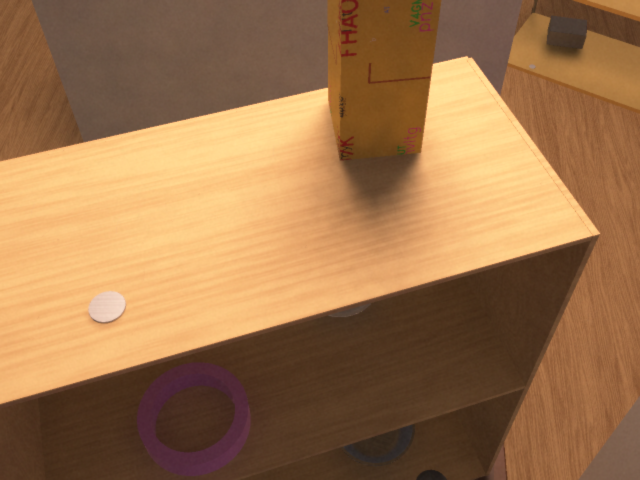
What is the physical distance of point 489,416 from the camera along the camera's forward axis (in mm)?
807

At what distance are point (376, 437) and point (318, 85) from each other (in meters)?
0.533

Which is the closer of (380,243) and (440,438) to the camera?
(380,243)

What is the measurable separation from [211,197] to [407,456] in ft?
1.611

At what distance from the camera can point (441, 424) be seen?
91.0cm

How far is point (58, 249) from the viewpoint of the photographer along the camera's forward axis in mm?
511

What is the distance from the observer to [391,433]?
899 millimetres

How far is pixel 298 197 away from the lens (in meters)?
0.538

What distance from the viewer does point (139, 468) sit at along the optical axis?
2.121ft

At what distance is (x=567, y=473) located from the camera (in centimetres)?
156.8

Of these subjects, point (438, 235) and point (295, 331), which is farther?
point (295, 331)

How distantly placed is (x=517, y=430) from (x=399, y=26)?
1348mm

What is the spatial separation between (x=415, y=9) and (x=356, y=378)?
1.203 ft

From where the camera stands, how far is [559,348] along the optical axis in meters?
1.758

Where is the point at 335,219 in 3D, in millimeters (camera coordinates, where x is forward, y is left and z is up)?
(525, -11, 15)

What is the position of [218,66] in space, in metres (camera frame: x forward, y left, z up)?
(1.103, 0.154, 0.263)
